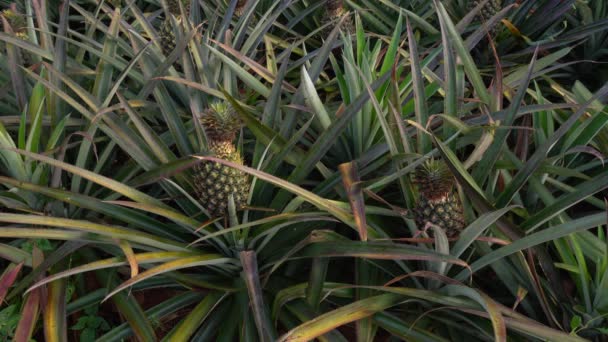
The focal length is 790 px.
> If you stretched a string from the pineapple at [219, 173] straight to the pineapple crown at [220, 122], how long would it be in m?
0.12
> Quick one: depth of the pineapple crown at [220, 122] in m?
1.62
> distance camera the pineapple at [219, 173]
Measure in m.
1.67
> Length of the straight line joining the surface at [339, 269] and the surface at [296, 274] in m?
0.10
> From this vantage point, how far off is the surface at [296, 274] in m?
1.81
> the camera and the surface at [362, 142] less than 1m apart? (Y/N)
N
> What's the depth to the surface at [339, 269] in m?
1.83
